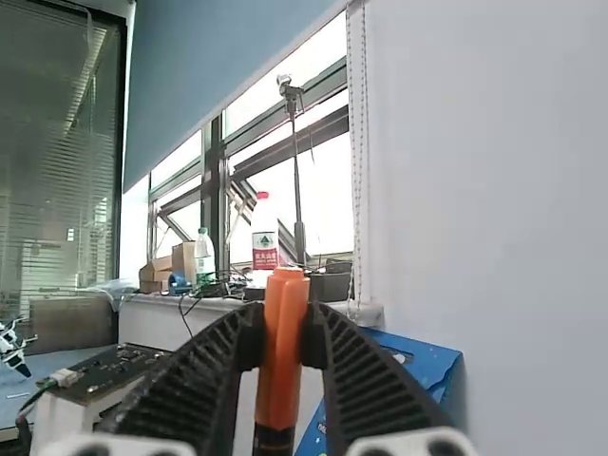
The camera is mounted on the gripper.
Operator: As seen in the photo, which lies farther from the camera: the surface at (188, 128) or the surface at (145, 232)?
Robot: The surface at (145, 232).
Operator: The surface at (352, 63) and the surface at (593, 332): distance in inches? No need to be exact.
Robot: 22 inches.
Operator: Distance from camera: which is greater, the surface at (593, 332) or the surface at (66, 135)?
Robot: The surface at (66, 135).
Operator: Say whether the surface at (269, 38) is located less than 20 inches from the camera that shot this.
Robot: No.
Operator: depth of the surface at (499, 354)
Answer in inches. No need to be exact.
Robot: 20 inches.
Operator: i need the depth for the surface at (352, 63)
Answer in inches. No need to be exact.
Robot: 30 inches.
